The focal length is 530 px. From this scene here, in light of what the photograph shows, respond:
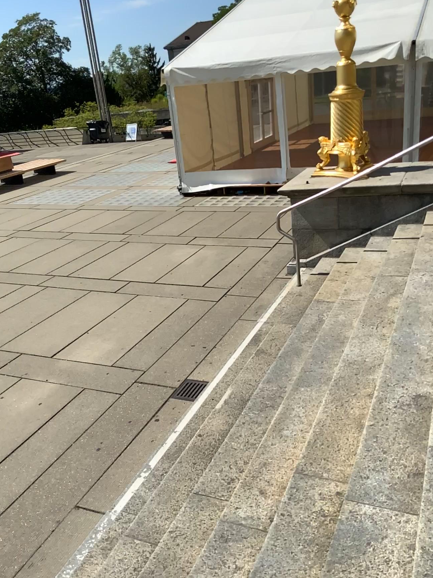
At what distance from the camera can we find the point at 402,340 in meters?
3.39

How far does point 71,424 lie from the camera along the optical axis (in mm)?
4343

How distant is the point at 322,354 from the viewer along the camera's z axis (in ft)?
12.6

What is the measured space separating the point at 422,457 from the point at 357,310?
83.7 inches

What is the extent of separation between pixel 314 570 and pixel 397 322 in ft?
6.81

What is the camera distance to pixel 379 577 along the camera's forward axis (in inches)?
71.4

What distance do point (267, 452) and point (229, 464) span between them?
9.7 inches

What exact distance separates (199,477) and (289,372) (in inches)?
43.8

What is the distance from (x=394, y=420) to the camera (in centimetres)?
258

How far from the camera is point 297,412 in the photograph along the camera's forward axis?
3.22m

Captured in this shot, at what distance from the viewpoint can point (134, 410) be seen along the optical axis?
14.6 feet

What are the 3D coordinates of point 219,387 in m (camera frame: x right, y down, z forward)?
(0.02, 0.79, 4.27)

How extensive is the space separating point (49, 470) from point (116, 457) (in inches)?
19.3

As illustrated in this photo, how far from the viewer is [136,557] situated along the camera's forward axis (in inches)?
104

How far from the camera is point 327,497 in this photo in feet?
7.74

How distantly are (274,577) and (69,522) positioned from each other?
1.75 metres

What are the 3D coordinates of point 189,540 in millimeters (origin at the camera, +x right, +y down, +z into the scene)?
(-130, 1210, 2553)

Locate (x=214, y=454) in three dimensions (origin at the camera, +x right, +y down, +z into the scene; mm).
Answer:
(-12, 1019, 3251)
